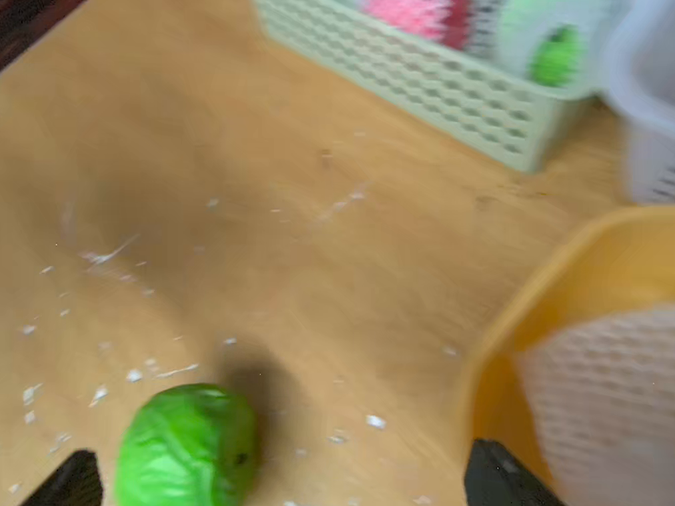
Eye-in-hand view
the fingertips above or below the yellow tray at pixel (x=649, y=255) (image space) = Below
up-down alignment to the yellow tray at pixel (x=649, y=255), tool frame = Down 0.027 metres
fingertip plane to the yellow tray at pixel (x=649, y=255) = 0.127 metres
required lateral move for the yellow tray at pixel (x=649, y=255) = Right
